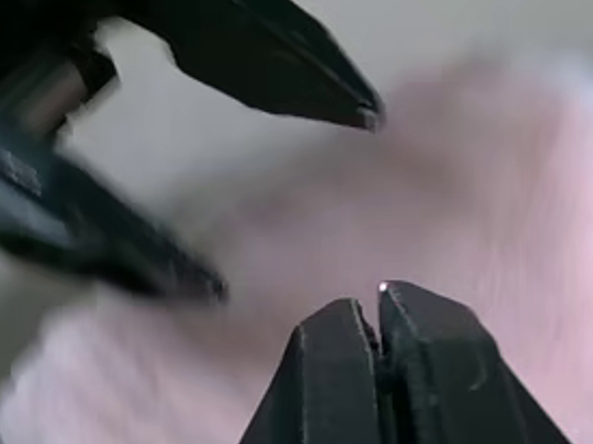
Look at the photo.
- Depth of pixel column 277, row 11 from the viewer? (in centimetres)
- approximately 16.1 cm
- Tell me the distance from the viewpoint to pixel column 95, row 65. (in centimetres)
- approximately 18.3 cm
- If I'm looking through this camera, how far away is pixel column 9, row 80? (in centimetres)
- approximately 17.3 cm
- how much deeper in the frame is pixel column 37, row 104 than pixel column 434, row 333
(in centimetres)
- approximately 9.8 cm
